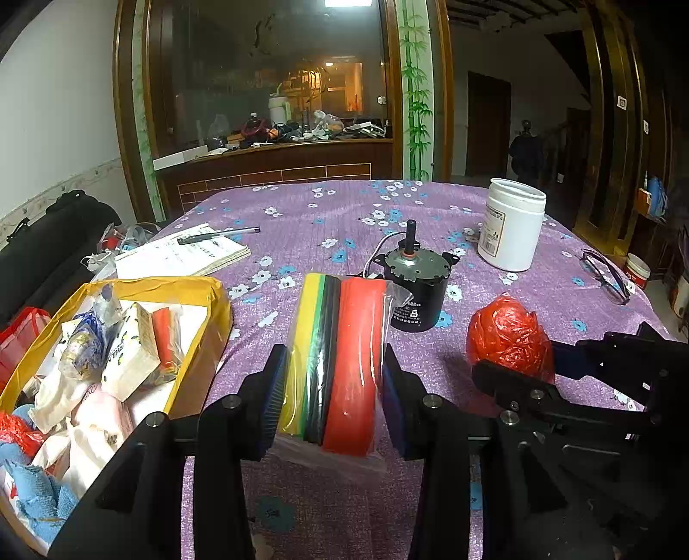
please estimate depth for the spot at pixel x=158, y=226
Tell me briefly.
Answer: Looks like 109.5 centimetres.
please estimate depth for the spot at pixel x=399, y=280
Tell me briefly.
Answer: Looks like 19.8 centimetres.
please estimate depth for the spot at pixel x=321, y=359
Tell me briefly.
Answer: Looks like 10.6 centimetres.
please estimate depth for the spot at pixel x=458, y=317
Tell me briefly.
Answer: Looks like 22.9 centimetres.
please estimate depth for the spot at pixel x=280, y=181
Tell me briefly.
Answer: Looks like 111.6 centimetres.
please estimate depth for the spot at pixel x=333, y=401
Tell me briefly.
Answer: Looks like 9.7 centimetres.
